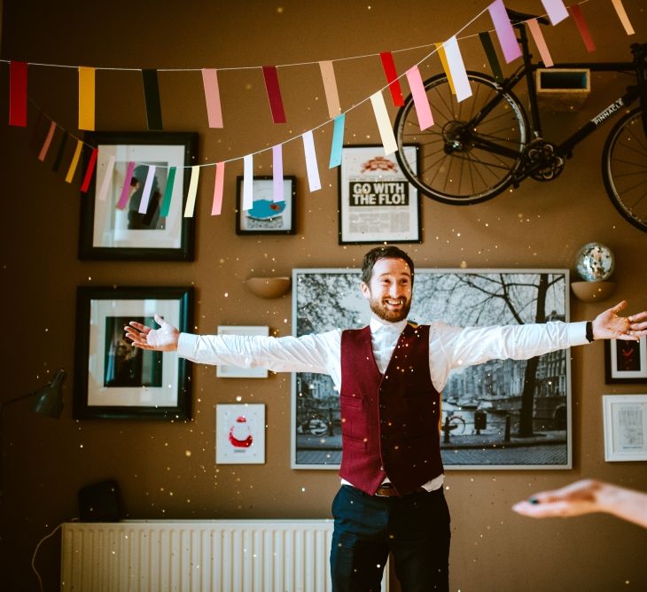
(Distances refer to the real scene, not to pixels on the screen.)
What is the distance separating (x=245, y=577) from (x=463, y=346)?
1482 mm

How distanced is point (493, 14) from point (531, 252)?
1.25 m

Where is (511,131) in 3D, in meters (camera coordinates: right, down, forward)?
(0.93, -0.81, 2.74)

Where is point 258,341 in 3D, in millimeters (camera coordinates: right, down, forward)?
(-226, 159, 1937)

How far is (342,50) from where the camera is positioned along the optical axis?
2814 millimetres

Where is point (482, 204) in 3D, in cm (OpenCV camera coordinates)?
(79, -45, 275)

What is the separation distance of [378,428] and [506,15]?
138 cm

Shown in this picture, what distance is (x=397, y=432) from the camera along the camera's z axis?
5.83 ft

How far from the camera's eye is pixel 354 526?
5.84 ft

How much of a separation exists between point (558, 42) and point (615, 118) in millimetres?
469

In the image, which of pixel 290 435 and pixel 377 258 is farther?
pixel 290 435

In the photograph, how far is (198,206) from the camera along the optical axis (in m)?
2.79

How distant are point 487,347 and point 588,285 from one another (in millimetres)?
1009

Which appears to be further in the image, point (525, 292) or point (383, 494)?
point (525, 292)

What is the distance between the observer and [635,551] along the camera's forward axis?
2.62 meters

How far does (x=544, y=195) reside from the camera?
275 cm

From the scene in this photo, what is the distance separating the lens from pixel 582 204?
2.74m

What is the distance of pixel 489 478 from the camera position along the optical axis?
2639 millimetres

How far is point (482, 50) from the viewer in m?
2.76

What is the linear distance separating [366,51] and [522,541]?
2.50 metres

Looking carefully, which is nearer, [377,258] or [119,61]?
[377,258]
